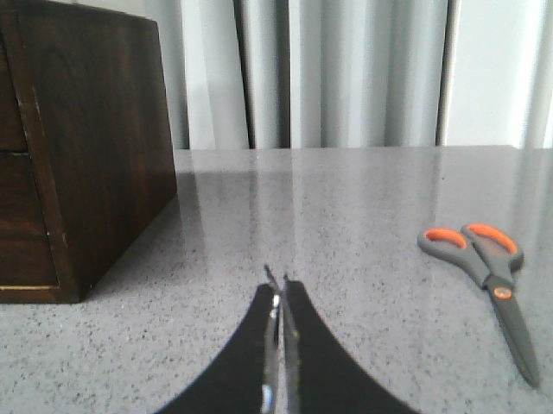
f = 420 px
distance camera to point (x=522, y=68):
67.5cm
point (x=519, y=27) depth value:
65.1cm
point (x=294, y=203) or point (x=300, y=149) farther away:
Point (x=300, y=149)
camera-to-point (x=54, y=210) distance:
28.4cm
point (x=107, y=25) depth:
35.2cm
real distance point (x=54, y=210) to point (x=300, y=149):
50.7cm
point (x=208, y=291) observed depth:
31.9cm
